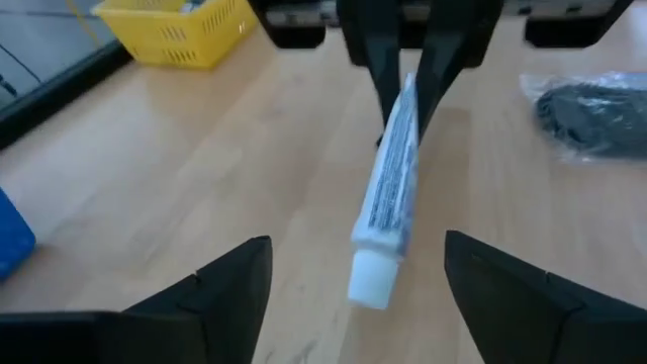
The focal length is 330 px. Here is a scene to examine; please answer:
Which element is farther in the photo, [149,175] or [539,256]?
[149,175]

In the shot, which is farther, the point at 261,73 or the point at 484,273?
the point at 261,73

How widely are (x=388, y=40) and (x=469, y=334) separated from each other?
132 mm

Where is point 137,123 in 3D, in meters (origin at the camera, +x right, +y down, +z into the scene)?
(-0.159, -0.052, 0.275)

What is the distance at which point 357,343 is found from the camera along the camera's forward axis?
14.1 centimetres

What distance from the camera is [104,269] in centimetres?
17.8

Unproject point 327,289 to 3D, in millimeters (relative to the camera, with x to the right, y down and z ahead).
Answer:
(0, 50, 159)

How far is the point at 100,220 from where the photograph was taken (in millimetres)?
203

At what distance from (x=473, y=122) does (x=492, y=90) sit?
48 millimetres

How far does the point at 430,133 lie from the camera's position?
23.0 centimetres

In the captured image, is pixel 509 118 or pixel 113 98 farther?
pixel 113 98

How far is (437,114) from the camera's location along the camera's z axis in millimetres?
244

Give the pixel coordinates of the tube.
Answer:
(388, 203)

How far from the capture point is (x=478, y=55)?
6.19 inches

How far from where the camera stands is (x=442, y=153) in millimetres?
215

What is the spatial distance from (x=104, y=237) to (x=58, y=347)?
0.188 meters

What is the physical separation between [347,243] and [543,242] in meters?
0.100

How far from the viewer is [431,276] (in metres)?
0.158
